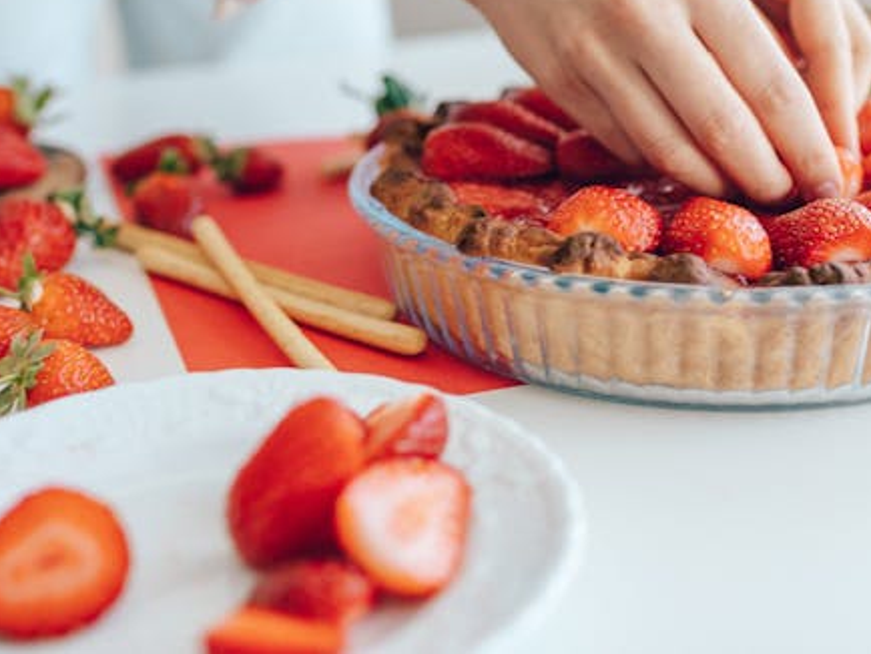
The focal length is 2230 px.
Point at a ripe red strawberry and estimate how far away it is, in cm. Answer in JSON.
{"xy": [296, 482], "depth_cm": 60.7}
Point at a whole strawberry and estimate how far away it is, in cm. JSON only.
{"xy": [19, 243], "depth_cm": 82.0}
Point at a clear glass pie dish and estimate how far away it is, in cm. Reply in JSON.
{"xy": [717, 323], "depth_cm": 70.4}
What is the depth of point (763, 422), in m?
0.73
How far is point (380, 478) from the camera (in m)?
0.60
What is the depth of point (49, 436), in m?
0.66
